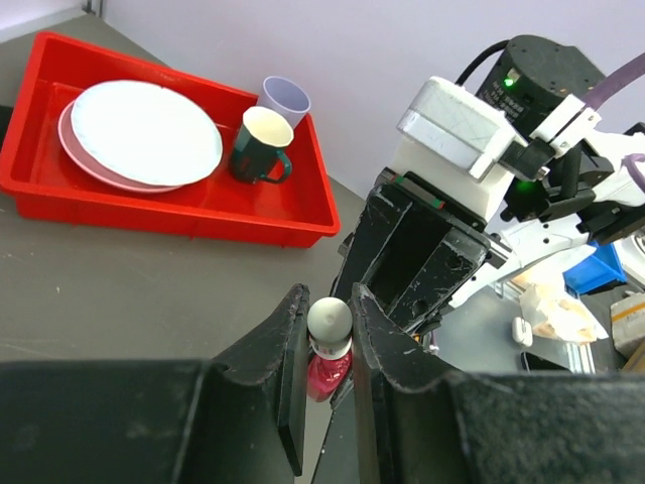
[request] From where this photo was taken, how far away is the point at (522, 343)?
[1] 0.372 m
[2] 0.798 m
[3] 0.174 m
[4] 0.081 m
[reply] [2]
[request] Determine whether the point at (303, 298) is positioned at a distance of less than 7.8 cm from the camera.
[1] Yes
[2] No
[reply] [2]
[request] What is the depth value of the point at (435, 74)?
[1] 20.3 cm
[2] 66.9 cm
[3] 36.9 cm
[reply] [2]
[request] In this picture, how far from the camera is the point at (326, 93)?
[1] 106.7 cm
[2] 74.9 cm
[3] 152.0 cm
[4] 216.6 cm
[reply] [2]
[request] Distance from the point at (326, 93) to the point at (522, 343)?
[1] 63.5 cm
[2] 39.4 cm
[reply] [1]
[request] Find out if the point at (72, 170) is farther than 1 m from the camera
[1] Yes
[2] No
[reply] [2]
